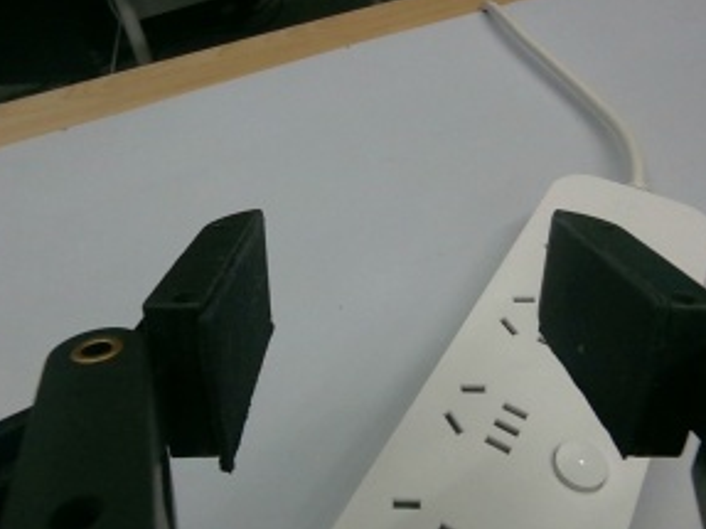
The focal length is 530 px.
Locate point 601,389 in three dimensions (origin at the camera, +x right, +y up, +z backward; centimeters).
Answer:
(4.2, -2.1, -8.8)

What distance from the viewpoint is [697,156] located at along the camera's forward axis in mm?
284

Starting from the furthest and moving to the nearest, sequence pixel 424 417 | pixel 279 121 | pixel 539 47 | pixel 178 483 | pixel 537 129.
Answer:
pixel 539 47
pixel 279 121
pixel 537 129
pixel 178 483
pixel 424 417

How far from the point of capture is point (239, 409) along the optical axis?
0.291 feet

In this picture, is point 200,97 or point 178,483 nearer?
point 178,483

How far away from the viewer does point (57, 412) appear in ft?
0.206

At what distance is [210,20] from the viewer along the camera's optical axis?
1801mm

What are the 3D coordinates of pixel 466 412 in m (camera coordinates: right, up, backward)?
(0.035, -0.046, -0.163)

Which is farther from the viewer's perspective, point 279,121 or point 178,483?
point 279,121

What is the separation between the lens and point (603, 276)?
0.087 metres

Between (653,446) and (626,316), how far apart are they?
2.1 centimetres

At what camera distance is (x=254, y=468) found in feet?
0.609

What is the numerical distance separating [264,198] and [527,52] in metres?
0.220

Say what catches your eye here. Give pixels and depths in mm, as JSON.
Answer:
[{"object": "strip", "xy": [535, 434], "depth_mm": 156}]

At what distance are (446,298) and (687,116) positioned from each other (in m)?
0.204

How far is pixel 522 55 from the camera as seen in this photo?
36.9 cm

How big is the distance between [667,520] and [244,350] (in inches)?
5.99

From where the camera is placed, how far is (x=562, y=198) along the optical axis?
22.4 cm
